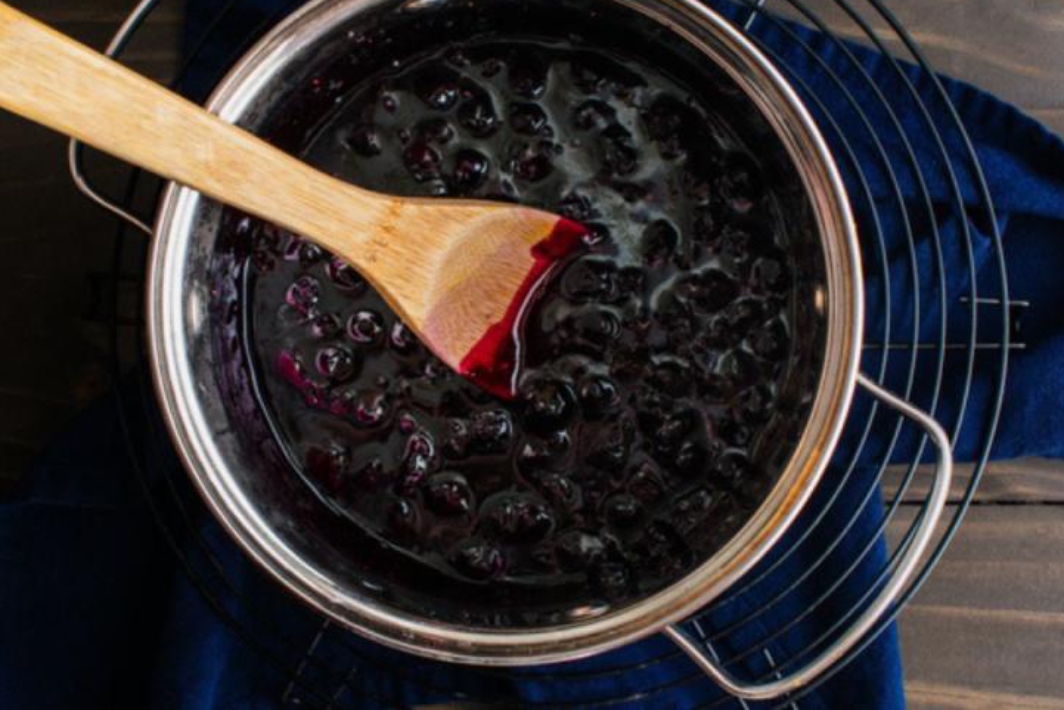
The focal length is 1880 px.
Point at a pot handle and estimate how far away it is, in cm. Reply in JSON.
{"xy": [152, 3], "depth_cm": 52.2}
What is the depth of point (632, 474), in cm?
56.1
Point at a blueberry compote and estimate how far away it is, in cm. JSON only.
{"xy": [595, 346], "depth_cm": 56.2}
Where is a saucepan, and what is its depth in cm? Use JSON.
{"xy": [275, 486], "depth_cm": 56.3}
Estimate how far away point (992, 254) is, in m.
0.614
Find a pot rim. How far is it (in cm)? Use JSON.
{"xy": [831, 300], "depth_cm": 53.2}
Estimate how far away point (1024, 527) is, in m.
0.650
